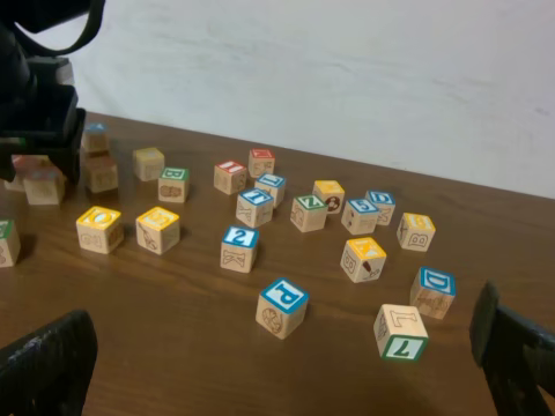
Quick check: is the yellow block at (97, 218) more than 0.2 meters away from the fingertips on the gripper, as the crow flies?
Yes.

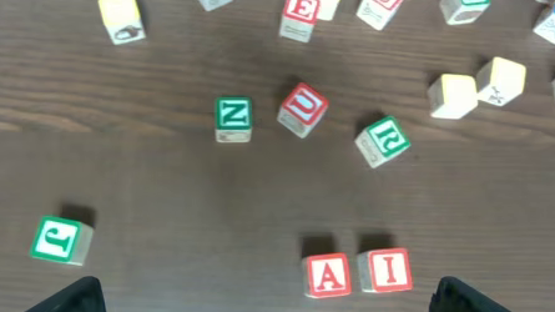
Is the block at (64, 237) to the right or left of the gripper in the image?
left

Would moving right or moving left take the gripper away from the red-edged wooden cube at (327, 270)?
left

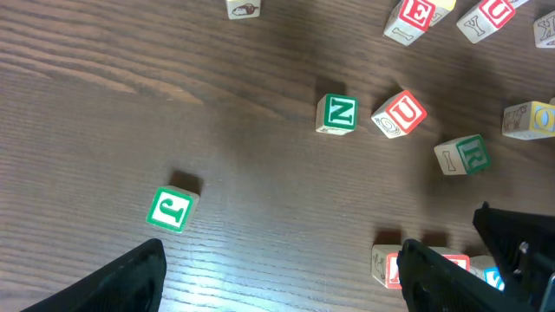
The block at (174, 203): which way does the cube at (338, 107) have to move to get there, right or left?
left

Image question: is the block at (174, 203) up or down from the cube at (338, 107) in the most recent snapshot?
down

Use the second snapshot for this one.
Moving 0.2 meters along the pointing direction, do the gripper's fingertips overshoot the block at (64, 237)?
Yes.

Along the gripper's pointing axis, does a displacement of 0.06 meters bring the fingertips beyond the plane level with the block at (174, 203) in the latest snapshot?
No.

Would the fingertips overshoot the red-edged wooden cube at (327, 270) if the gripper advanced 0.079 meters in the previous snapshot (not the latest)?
No.

